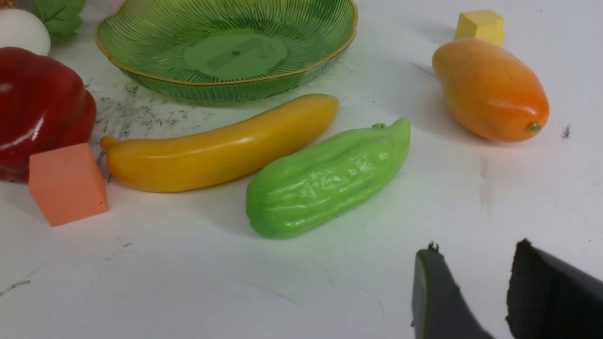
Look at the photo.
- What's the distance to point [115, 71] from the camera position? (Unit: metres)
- ~0.420 m
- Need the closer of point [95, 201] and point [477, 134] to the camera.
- point [95, 201]
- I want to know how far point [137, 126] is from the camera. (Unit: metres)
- ~0.354 m
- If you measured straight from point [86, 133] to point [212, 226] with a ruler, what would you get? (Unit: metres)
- ~0.130 m
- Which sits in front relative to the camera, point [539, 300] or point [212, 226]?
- point [539, 300]
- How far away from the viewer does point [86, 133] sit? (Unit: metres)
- ~0.320 m
